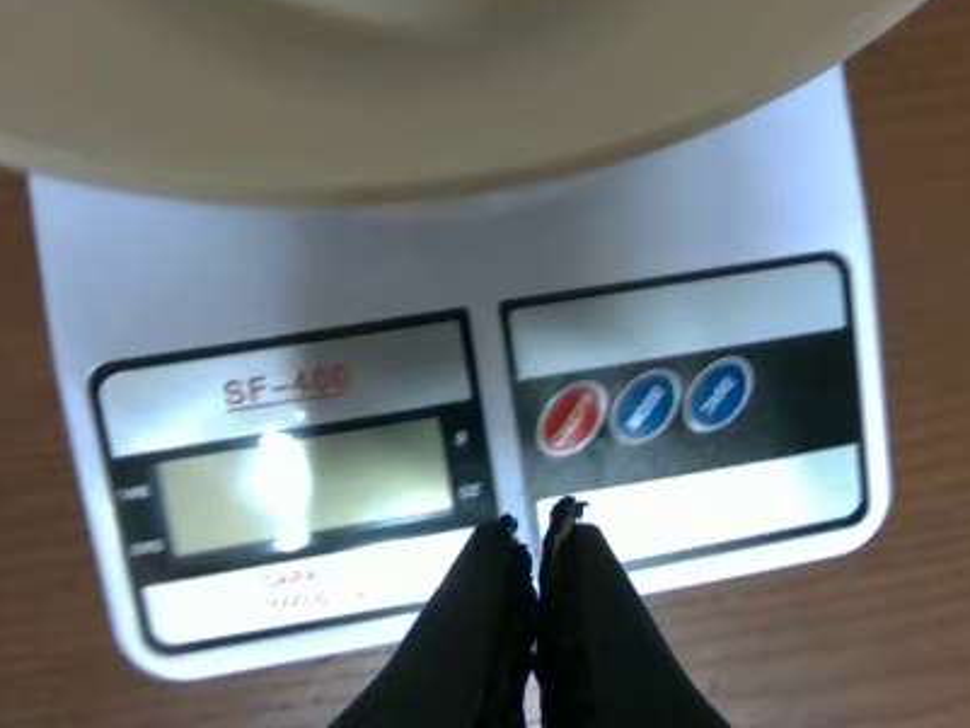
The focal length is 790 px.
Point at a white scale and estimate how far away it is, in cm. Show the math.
Position in the image: (356, 378)
Opposite edges: (70, 434), (876, 326)
Size in the image = sqrt((876 - 70)^2 + (434 - 326)^2) = 813 px
True size ≈ 15.0 cm
Distance from the camera = focal length * true size / size in the image = 790 * 15.0 / 813 = 14.6 cm
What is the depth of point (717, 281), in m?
0.15
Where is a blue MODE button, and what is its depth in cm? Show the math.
Position in the image: (722, 385)
Opposite edges: (687, 426), (749, 364)
Size in the image = sqrt((749 - 687)^2 + (426 - 364)^2) = 88 px
True size ≈ 1.7 cm
Distance from the camera = focal length * true size / size in the image = 790 * 1.7 / 88 = 15.3 cm
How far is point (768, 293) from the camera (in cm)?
15.1
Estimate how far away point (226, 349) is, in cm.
14.0
